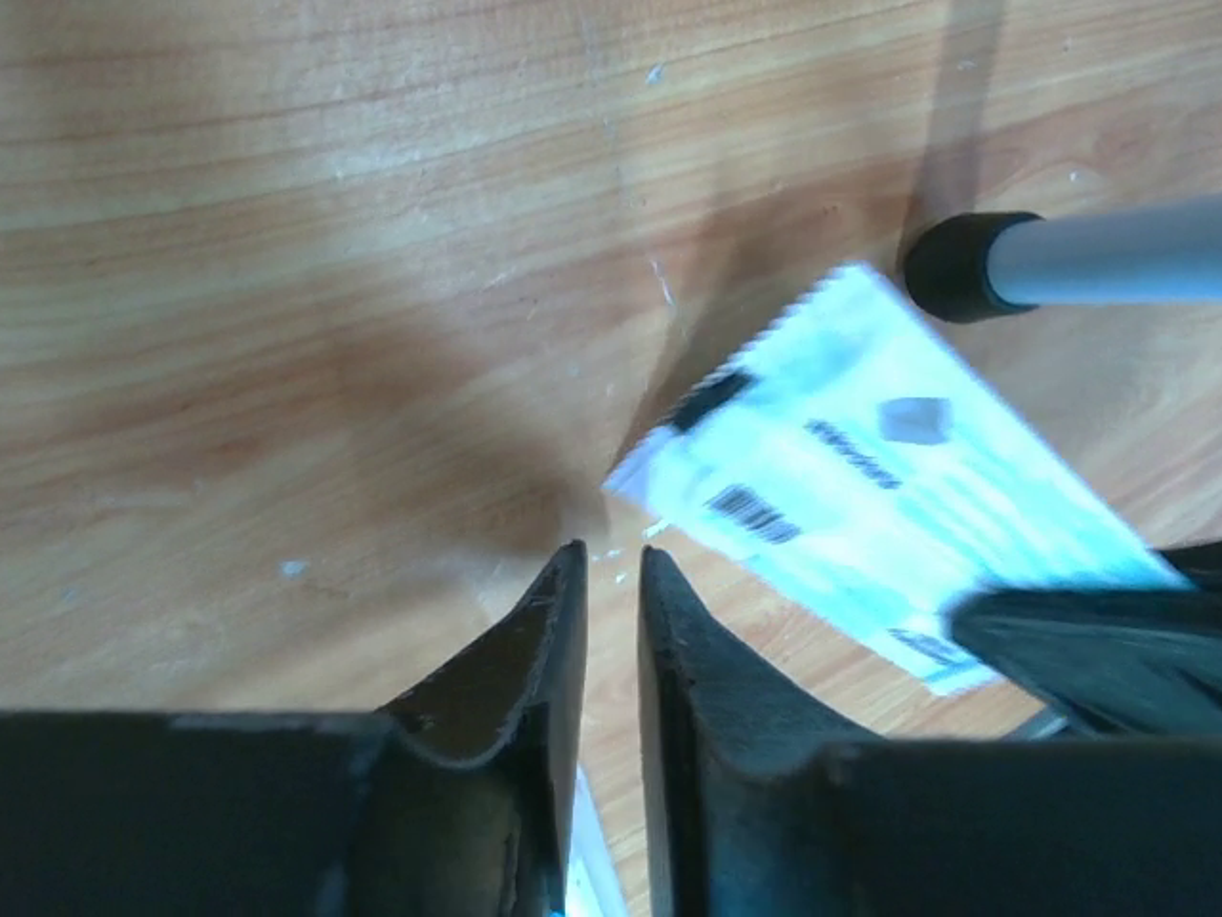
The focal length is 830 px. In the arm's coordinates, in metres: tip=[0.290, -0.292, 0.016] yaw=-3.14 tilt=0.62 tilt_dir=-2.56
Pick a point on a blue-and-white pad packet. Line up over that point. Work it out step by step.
Blue-and-white pad packet: pixel (858, 476)
Spot straight below the gripper: (588, 539)
Error right in the picture ≈ 0.041 m
Error up in the picture ≈ 0.016 m
Picture right, in the arm's axes = (cos(yaw), sin(yaw)) = (cos(-3.14), sin(-3.14)) = (-1.000, -0.002)
Picture up, in the arm's axes = (-sin(yaw), cos(yaw)) = (0.002, -1.000)
Move = error right × picture right + error up × picture up = 0.041 × (-1.000, -0.002) + 0.016 × (0.002, -1.000) = (-0.041, -0.016) m
Goal = tip + move = (0.290, -0.292) + (-0.041, -0.016) = (0.249, -0.308) m
Distance to move = √((-0.041)² + (-0.016)²) = 0.044 m
Lined up before moving (within 0.02 m)? 0.044 ≥ 0.02, so no
